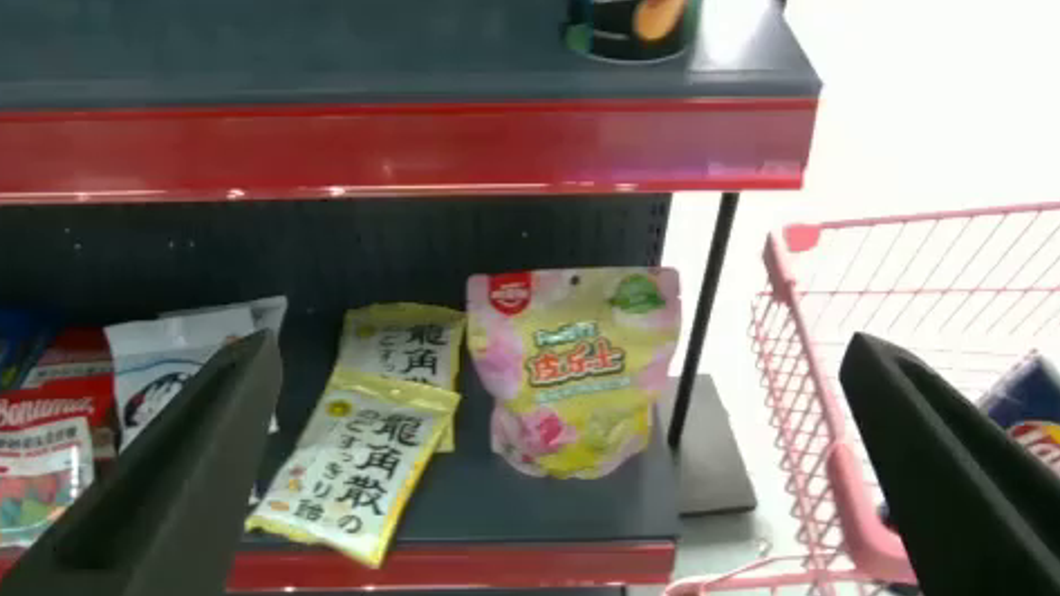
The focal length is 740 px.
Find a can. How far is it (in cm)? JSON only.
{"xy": [630, 23], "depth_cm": 32.2}
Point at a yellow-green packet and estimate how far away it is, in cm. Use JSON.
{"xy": [341, 485], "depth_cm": 65.2}
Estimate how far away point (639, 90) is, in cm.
32.1
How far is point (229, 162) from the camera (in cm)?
33.1
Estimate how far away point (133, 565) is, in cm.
7.5
